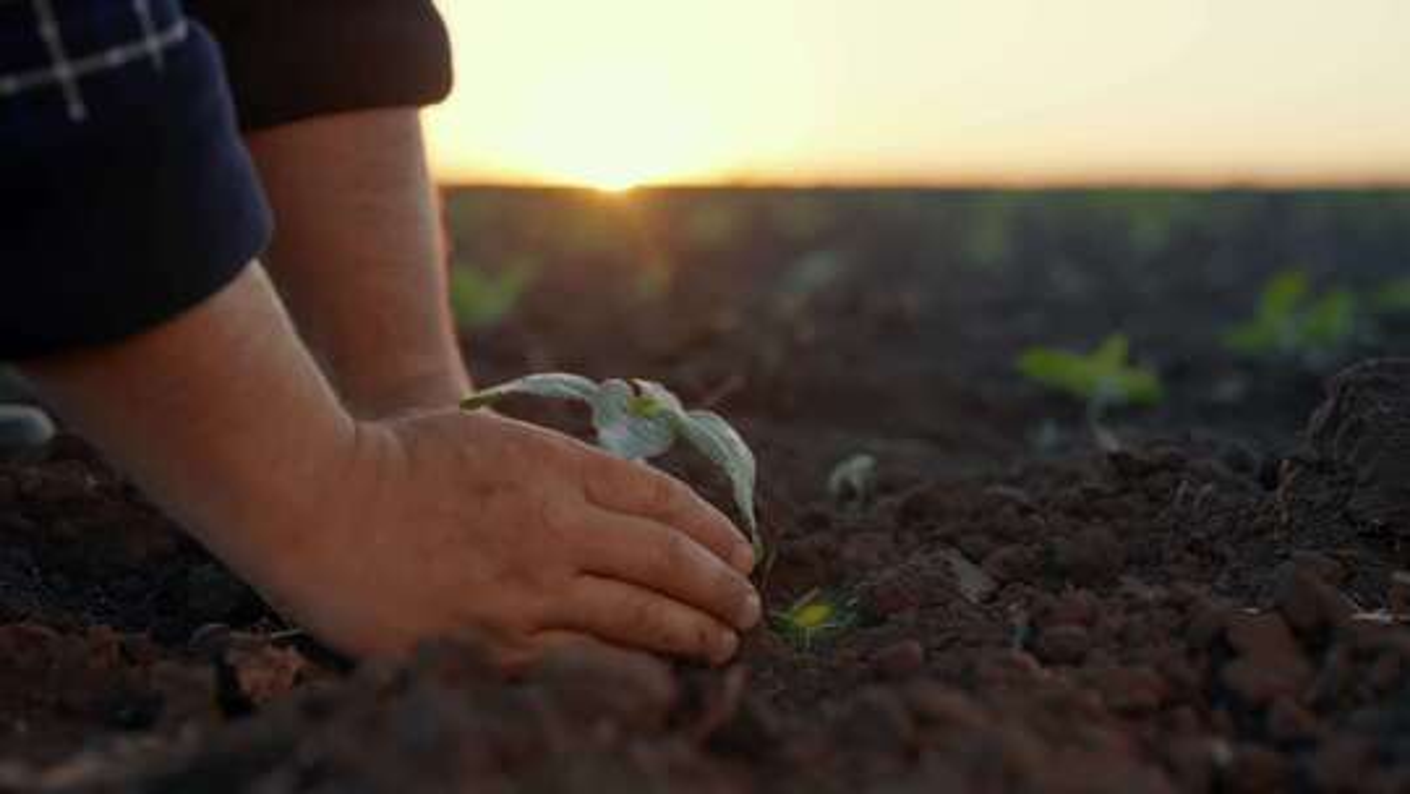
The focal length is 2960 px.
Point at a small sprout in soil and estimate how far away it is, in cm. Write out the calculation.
Location: (648, 429)
Edges: (484, 390), (755, 476)
Apparent size = sqrt((755 - 484)^2 + (476 - 390)^2) = 284 px
Physical size ≈ 8.7 cm
Depth = focal length * physical size / apparent size = 2960 * 8.7 / 284 = 90.7 cm
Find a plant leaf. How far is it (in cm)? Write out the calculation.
Location: (536, 390)
Edges: (460, 403), (596, 385)
Apparent size = sqrt((596 - 460)^2 + (403 - 385)^2) = 137 px
Physical size ≈ 4.2 cm
Depth = focal length * physical size / apparent size = 2960 * 4.2 / 137 = 90.7 cm
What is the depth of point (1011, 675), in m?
0.793
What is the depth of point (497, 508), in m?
0.851
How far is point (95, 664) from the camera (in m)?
0.828
